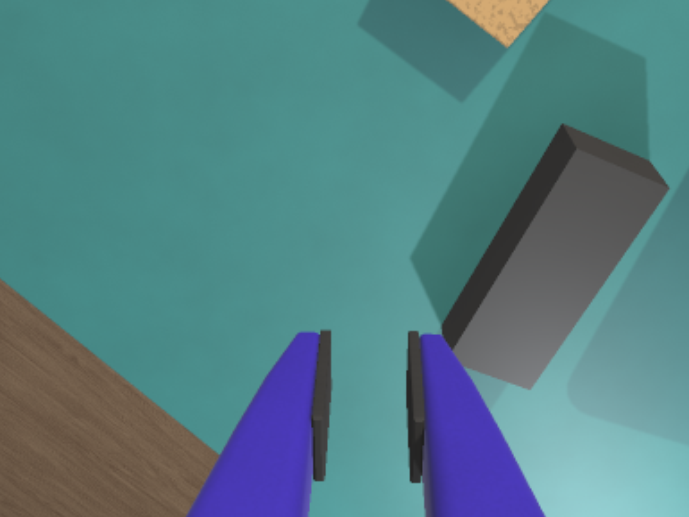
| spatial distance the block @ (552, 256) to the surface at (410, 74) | 112 millimetres |
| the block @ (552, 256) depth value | 397 millimetres |
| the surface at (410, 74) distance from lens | 381 millimetres |
